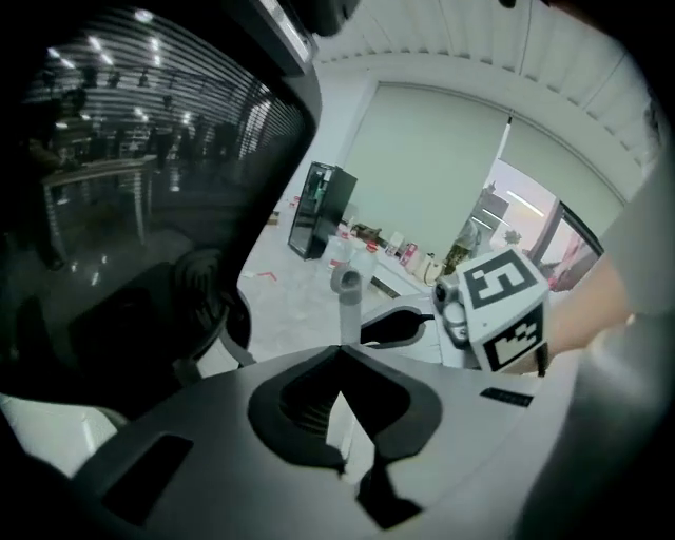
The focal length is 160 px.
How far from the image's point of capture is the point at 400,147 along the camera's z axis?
164.8 centimetres

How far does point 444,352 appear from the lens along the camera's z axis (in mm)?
114

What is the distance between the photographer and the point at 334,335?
3.725 ft

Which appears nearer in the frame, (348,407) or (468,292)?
(468,292)

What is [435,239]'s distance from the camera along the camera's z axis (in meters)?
1.681

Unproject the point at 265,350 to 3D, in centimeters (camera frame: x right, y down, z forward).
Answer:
(-43.8, 49.5, 84.3)

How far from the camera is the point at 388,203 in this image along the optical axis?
190.2 centimetres

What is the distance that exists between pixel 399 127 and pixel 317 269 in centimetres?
209.7

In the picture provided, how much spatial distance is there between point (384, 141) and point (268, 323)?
2.427 metres

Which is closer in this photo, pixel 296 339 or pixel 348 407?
pixel 348 407

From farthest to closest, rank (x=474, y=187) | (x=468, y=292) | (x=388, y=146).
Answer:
(x=388, y=146)
(x=474, y=187)
(x=468, y=292)

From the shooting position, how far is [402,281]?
70.19 inches

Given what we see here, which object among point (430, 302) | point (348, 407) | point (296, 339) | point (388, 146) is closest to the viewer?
point (430, 302)

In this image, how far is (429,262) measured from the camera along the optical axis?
63.77 inches

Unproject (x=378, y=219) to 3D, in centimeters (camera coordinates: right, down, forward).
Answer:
(52.3, -63.8, 202.5)

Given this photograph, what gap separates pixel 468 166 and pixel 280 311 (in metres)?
2.371

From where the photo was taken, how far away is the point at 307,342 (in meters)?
1.011

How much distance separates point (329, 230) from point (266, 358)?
1.503 meters

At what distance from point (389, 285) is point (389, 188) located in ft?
4.024

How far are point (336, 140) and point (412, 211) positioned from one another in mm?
1458

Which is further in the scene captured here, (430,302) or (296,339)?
(296,339)

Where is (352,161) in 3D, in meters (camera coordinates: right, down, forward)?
(0.205, -1.529, 2.041)

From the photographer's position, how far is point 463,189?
1.380 meters
